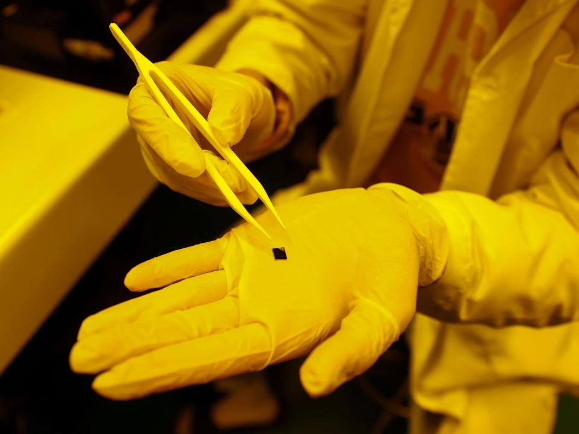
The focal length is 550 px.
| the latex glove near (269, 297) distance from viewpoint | 25.9 centimetres |
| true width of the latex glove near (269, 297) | 8.5 centimetres |
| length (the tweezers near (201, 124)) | 13.8 centimetres |
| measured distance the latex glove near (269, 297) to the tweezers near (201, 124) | 9.7 centimetres |
